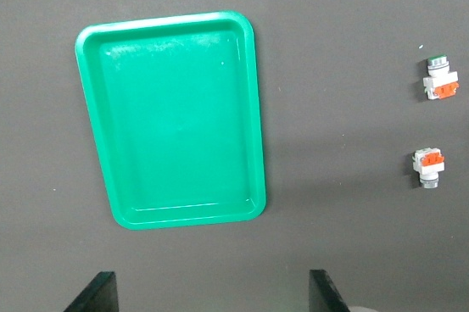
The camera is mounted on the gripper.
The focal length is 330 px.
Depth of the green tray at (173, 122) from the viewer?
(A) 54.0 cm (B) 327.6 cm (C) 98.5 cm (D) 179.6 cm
(A) 54.0 cm
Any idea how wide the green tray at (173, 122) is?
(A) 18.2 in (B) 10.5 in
(B) 10.5 in
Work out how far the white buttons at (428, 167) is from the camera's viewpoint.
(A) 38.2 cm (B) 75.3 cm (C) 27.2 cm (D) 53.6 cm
(D) 53.6 cm
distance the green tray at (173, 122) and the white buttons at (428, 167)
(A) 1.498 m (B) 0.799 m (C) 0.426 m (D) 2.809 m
(C) 0.426 m
